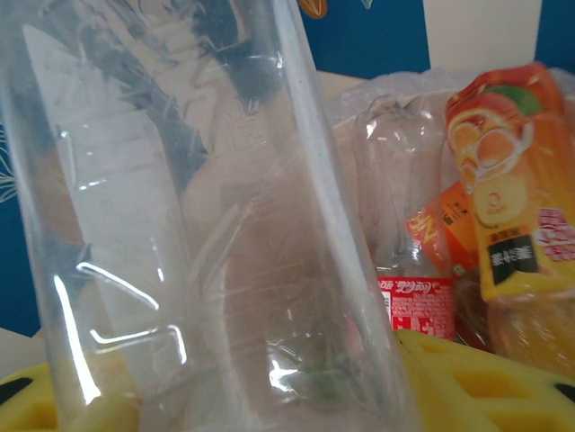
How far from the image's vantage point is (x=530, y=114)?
178 millimetres

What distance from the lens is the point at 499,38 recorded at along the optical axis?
1.257ft

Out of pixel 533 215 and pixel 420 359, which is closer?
pixel 420 359

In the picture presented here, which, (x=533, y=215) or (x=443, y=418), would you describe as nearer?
(x=443, y=418)

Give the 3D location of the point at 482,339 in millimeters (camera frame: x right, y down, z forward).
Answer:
(138, 87, 245)

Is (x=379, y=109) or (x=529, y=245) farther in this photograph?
(x=379, y=109)

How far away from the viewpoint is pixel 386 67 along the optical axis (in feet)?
1.745

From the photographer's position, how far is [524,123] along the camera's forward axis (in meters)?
0.178

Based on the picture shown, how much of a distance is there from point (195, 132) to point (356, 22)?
0.451 m

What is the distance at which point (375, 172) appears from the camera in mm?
286

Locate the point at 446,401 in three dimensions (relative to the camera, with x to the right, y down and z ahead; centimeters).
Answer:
(2.8, 3.3, 6.1)

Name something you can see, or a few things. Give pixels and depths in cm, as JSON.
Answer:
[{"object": "red-labelled bottle", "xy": [415, 298], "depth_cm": 20.1}, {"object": "orange-labelled bottle", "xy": [512, 207], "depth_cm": 17.1}]

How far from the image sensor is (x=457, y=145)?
0.206 meters

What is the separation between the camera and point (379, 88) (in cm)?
27.4

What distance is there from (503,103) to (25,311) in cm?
64.6

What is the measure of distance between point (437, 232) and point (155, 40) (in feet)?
0.700

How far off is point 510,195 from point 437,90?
0.117m

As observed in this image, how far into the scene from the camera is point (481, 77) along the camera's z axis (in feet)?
0.658
